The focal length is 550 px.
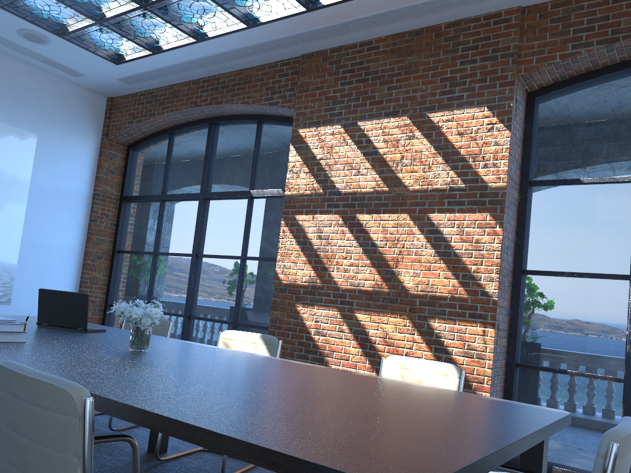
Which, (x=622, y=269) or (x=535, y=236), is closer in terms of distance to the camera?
(x=622, y=269)

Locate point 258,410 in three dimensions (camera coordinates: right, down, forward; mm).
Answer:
(-190, 507, 1817)

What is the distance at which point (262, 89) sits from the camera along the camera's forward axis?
6.52 meters

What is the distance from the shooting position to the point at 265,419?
1.70 metres

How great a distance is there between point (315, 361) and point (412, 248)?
152 cm

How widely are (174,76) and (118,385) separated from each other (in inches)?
240

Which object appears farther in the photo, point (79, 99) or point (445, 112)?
point (79, 99)

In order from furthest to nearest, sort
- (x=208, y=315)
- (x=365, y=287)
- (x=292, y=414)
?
1. (x=208, y=315)
2. (x=365, y=287)
3. (x=292, y=414)

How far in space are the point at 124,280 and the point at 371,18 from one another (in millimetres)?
5274

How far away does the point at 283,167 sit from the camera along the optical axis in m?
6.77

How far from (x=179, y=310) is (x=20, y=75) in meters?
3.78

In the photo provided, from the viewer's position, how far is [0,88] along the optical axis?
7088mm

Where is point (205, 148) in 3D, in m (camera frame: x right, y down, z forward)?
(-1.54, -1.54, 7.64)

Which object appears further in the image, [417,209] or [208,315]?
[208,315]

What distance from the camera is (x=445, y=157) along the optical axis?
502cm

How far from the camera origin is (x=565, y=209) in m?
4.82

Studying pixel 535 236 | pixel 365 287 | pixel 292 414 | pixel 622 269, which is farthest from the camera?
pixel 365 287

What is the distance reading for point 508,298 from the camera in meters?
4.84

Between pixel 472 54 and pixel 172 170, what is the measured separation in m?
4.66

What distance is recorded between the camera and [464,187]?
488 cm

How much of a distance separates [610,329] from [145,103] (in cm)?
653

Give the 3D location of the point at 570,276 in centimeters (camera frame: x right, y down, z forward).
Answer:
(219, 15, 469)

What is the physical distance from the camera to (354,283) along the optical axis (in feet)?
17.7
